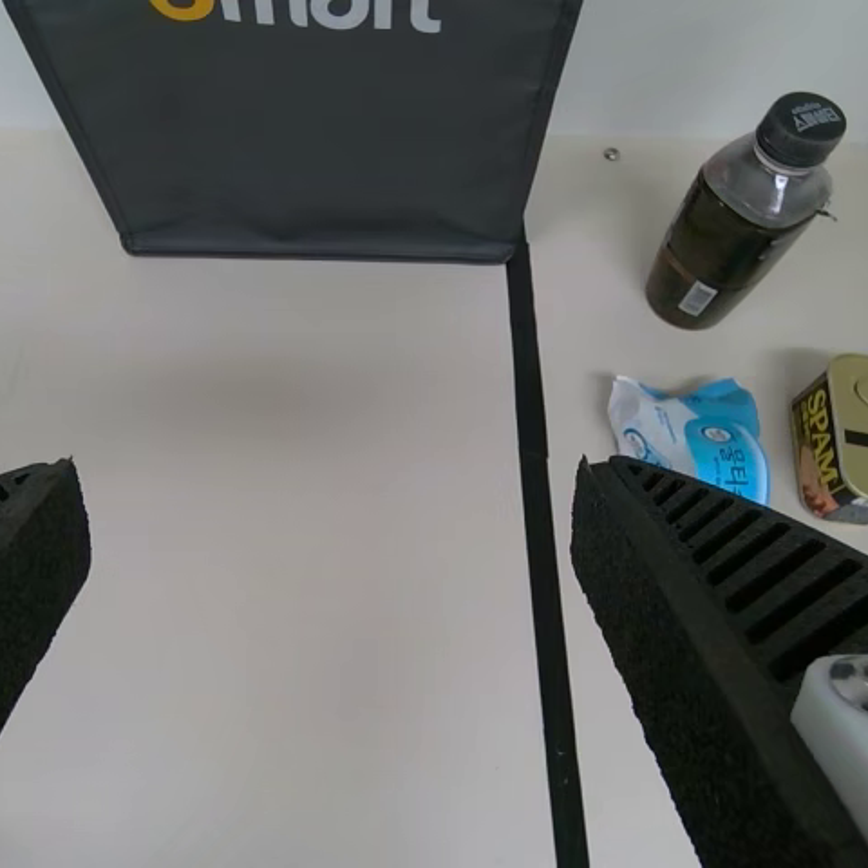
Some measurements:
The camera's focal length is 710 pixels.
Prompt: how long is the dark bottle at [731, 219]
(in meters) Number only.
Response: 0.167

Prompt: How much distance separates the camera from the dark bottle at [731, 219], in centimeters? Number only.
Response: 41.6

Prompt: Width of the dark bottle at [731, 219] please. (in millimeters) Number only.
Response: 72

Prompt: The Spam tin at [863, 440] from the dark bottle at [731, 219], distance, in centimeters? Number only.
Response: 15.7

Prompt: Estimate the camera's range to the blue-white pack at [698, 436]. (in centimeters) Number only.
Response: 41.1

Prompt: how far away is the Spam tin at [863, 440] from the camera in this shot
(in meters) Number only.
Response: 0.428

